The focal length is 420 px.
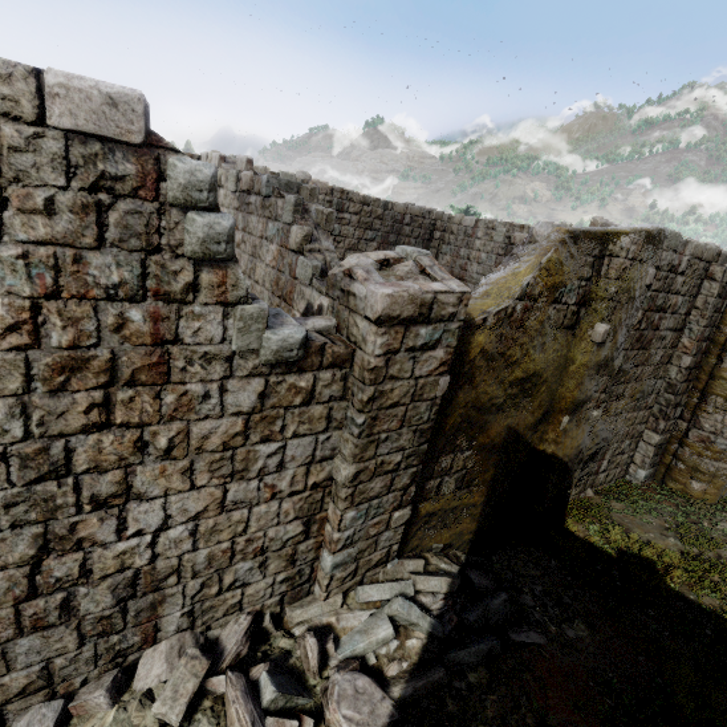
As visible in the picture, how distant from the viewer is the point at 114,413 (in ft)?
12.5

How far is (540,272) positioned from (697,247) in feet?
18.1

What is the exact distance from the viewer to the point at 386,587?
6367 mm

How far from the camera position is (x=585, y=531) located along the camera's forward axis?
934cm

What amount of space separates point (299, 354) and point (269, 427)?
0.90 meters

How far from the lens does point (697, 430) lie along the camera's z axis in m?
11.0

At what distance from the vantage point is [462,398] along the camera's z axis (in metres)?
6.30

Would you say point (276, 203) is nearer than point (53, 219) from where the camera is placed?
No

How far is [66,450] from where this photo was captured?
3.70 m

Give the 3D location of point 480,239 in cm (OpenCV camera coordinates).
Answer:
(439, -467, 1578)

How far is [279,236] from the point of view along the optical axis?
765 cm

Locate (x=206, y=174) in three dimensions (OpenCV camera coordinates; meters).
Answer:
(-1.28, -1.54, 3.39)

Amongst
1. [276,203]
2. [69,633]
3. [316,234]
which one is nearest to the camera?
[69,633]

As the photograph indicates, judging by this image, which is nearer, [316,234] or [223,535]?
[223,535]

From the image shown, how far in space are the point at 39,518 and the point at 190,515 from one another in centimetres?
132

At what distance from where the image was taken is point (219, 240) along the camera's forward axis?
11.9 feet

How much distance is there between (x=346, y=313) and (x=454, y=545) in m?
5.16

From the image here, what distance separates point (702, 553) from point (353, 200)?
536 inches

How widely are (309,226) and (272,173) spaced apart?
23.2ft

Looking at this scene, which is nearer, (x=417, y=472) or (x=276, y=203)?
(x=417, y=472)

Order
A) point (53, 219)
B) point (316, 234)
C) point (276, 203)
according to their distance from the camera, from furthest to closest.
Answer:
point (276, 203) > point (316, 234) > point (53, 219)

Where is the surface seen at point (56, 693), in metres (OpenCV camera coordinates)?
(-3.24, 3.46, 4.57)

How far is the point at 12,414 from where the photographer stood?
11.1 feet
